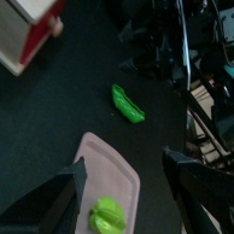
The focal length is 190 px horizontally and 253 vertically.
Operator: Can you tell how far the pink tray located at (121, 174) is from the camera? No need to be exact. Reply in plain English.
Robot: The distance between the lens and the pink tray located at (121, 174) is 39 centimetres.
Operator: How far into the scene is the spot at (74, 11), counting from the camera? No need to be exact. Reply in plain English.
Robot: The z-distance from the camera to the spot at (74, 11) is 44 centimetres.
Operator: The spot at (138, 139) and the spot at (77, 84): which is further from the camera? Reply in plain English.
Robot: Given the spot at (138, 139) and the spot at (77, 84), the farther one from the lens is the spot at (138, 139).
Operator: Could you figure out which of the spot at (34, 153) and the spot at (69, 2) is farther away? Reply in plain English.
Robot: Of the spot at (34, 153) and the spot at (69, 2), the more remote from the camera is the spot at (69, 2).
